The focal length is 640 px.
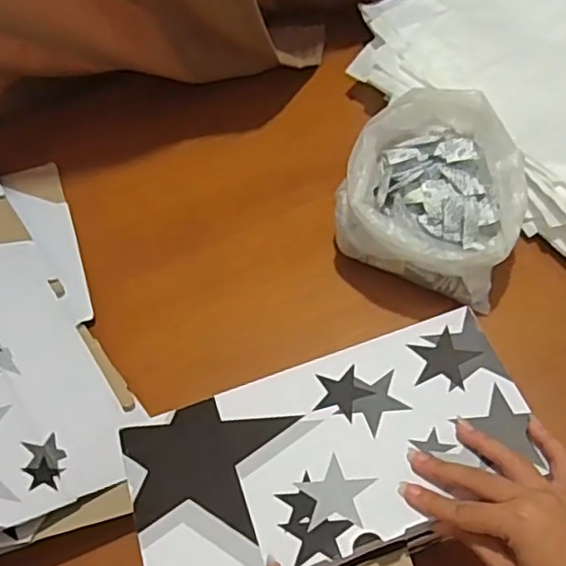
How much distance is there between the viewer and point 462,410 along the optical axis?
43.6 cm

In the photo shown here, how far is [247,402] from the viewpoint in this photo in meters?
0.467

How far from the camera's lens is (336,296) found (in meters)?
0.645

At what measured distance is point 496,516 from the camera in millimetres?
357

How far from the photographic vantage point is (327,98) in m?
0.746

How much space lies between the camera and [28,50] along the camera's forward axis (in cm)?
69.2

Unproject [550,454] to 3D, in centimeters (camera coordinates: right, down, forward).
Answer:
(17.6, 11.4, 39.7)

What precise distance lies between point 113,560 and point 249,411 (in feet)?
0.605

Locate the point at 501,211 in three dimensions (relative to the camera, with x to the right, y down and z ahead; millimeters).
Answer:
(193, -58, 568)

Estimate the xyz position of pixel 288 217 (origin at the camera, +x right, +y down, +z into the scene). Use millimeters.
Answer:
(8, -62, 691)

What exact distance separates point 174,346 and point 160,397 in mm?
58

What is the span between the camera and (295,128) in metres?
0.738

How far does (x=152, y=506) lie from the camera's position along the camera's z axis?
427mm

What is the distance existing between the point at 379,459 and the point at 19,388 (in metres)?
0.310

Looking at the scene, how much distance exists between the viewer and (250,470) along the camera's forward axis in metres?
0.435

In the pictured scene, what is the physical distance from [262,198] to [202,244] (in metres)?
0.081

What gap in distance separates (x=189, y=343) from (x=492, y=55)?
427mm
